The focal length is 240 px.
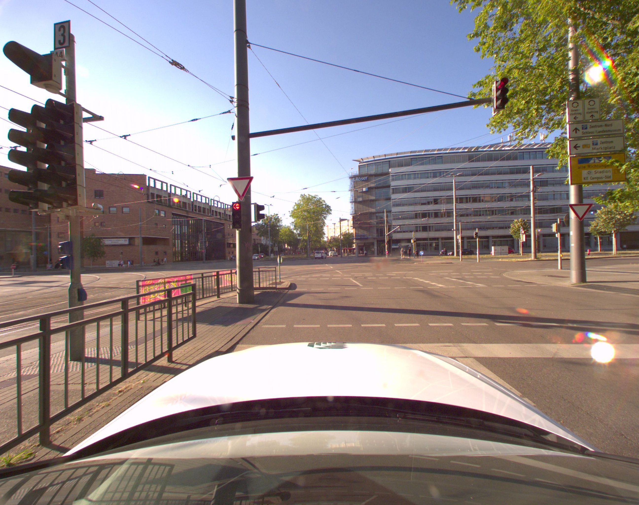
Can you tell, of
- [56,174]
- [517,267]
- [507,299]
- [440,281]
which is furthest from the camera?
[517,267]

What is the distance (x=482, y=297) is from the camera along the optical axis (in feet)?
25.6

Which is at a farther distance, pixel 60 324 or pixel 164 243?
pixel 164 243

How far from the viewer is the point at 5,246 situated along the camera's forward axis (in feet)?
170

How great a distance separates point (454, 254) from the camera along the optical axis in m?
45.6

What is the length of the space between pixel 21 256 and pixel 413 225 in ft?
298

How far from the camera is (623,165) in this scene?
32.2ft

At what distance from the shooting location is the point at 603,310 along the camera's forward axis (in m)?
5.98

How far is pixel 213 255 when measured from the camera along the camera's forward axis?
239ft

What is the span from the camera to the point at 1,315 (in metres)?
7.21

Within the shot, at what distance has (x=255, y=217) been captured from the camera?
7.56 m

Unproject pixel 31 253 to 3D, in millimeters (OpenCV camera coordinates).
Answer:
(-55540, 469, 45445)

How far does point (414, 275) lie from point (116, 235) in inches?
2496

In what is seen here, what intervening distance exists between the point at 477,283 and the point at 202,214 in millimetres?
77309

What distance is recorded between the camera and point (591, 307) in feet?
20.9

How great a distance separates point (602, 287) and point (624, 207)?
4.99 metres

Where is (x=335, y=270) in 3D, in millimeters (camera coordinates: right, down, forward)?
(930, 1639, 20065)

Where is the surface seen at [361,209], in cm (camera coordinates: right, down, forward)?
(1007, -1104, 6404)

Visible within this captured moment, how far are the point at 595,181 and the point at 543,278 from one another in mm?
4765

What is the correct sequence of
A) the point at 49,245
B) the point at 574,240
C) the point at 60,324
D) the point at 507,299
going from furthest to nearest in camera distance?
the point at 574,240
the point at 49,245
the point at 507,299
the point at 60,324

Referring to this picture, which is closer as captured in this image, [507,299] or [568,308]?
[568,308]

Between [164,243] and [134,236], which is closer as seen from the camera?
[134,236]

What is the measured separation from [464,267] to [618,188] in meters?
11.0
